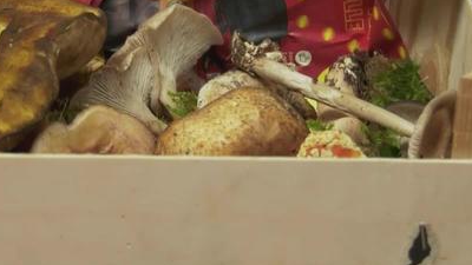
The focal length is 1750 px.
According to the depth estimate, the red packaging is 85.8 cm from the camera.
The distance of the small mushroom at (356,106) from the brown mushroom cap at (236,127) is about 7.8 cm.
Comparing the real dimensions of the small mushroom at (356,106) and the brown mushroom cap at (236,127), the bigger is the small mushroom.
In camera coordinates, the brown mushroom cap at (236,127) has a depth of 71.6 cm.
